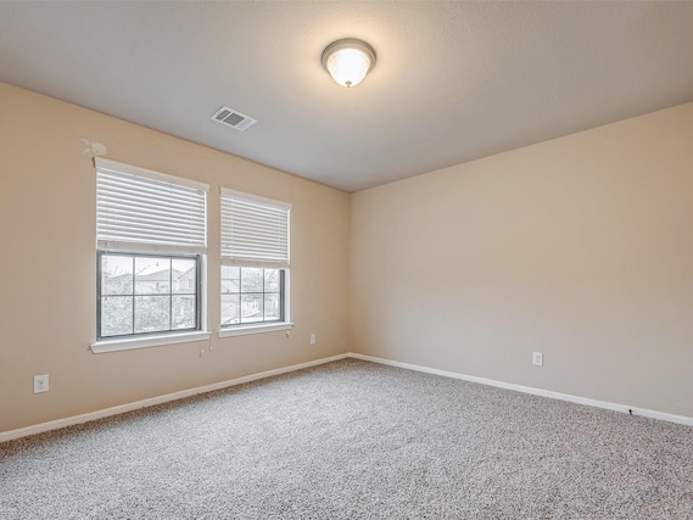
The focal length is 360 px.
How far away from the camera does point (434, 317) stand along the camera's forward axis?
4.27 metres

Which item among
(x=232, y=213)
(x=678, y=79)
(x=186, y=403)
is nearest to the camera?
(x=678, y=79)

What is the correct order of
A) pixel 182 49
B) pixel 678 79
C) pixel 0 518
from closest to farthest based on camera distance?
pixel 0 518
pixel 182 49
pixel 678 79

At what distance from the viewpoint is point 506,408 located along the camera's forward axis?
3079 millimetres

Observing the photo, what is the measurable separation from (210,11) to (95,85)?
123 cm

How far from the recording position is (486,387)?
12.0 ft

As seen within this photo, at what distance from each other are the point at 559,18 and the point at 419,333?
10.9ft

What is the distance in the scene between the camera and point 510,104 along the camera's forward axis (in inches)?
108

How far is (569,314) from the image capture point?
3334 millimetres

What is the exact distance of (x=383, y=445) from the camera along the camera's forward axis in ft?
7.79

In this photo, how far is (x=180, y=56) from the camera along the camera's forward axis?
2.14 m

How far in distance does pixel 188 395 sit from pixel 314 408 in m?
1.24

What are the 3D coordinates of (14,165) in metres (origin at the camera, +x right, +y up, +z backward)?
(-2.32, 0.66, -2.42)

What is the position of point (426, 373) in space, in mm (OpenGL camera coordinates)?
(947, -1343, -4234)

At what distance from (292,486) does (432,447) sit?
0.97 metres

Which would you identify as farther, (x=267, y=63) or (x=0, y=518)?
(x=267, y=63)

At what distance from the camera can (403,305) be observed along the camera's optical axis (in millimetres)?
4560

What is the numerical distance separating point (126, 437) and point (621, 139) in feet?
14.8

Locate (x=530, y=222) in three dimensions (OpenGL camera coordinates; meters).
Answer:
(1.83, 0.38, -3.59)

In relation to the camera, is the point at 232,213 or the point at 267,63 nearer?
the point at 267,63

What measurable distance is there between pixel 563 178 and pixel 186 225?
3578mm

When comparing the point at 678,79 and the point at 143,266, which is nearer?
the point at 678,79

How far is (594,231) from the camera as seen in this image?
3.21m
